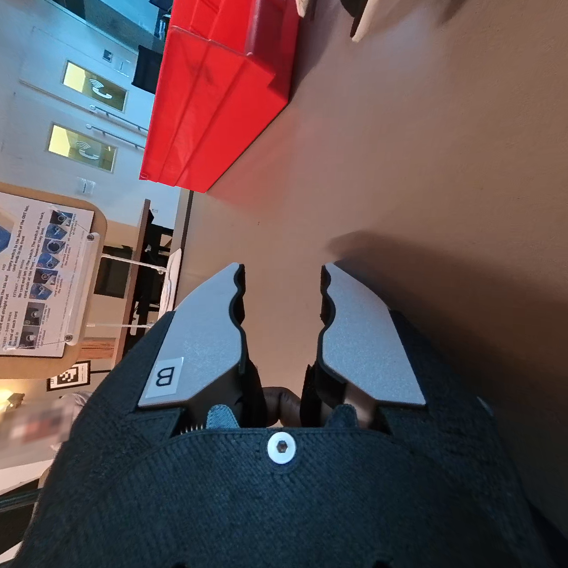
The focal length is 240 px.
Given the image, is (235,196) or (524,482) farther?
(235,196)

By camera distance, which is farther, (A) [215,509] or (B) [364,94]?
(B) [364,94]

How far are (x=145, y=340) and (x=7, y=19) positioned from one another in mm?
6255

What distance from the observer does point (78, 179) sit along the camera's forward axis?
3750 mm

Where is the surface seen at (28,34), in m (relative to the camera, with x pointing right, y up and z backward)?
(-3.707, 3.622, -3.459)

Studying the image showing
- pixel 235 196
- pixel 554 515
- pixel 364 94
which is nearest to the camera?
pixel 554 515

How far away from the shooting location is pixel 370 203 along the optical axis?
130 mm

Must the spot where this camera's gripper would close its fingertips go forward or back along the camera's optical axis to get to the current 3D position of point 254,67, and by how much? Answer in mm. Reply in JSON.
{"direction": "forward", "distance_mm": 43}

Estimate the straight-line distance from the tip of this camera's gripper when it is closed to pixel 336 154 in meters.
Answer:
0.09

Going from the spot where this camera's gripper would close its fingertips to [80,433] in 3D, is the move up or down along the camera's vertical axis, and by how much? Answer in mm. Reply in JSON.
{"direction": "down", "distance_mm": 45}

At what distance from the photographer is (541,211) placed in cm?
7.5

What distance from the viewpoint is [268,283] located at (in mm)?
204

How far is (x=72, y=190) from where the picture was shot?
370.9 centimetres

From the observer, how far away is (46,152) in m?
3.54

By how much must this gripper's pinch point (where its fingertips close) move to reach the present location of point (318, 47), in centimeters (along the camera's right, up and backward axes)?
(3.0, 18.9, -5.6)

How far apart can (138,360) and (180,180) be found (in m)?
0.39

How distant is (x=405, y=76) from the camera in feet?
0.41

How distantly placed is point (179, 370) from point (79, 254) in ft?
1.76

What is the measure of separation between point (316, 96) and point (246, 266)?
0.16m

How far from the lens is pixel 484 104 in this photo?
0.09 meters

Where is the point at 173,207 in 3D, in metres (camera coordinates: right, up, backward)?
(-2.091, 1.456, -4.521)

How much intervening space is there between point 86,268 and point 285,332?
475 millimetres

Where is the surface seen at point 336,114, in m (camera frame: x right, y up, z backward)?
(0.037, 0.118, -0.166)

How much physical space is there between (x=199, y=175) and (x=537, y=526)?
0.43m

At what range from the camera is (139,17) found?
149.80 inches

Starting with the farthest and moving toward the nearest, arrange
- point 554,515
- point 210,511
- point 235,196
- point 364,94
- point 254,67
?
point 235,196 → point 254,67 → point 364,94 → point 554,515 → point 210,511

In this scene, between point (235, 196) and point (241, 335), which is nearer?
point (241, 335)
